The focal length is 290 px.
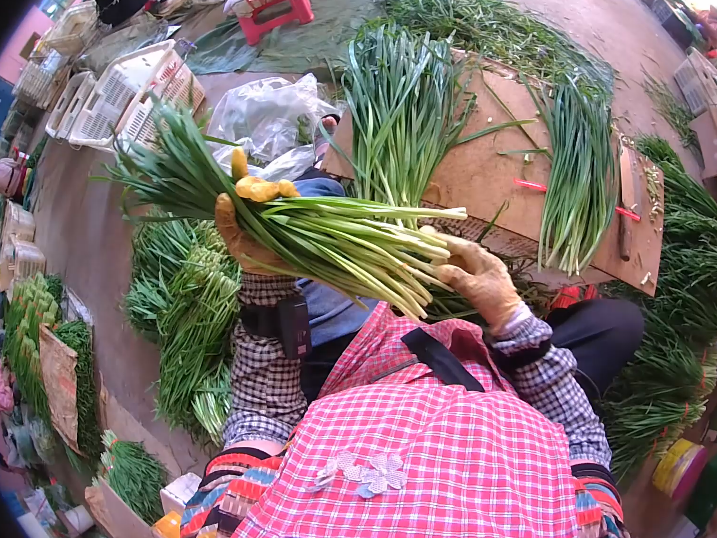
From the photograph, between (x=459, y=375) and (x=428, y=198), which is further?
(x=428, y=198)

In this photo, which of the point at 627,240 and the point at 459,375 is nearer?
the point at 459,375

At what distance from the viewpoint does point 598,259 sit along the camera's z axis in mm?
422

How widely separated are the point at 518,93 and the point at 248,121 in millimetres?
948

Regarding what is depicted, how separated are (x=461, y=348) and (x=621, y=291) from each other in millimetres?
861

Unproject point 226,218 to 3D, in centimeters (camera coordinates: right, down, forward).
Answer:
(-14.1, -5.4, 28.4)

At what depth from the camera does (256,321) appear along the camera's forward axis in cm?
32.7

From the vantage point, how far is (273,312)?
32.4 centimetres

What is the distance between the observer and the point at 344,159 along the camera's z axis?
492 millimetres

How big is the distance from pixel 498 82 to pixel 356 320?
56.2 centimetres

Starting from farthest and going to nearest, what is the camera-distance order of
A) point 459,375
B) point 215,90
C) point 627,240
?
point 215,90 > point 627,240 > point 459,375

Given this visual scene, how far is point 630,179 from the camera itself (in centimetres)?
40.8

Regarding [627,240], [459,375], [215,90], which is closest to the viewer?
[459,375]

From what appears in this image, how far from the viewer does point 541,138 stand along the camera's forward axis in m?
0.45

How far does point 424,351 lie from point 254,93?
96.3 centimetres

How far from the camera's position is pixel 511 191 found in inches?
17.68

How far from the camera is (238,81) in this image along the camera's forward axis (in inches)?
40.09

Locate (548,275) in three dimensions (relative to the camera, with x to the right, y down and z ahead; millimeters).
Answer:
(527, 16, 687)

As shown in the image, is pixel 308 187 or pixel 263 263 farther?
pixel 308 187

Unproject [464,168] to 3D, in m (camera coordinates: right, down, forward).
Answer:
(0.182, -0.178, 0.462)

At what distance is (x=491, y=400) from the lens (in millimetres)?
218

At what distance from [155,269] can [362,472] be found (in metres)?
0.89

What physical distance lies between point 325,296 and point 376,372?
0.443 feet
